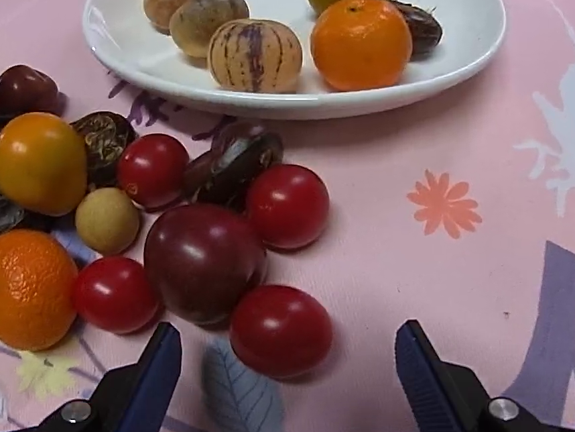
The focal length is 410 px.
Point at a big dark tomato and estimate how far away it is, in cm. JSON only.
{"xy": [204, 256], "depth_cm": 12.1}
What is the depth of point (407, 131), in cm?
18.8
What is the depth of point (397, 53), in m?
0.163
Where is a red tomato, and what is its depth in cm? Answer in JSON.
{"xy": [279, 329], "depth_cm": 12.0}
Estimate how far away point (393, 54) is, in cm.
16.3
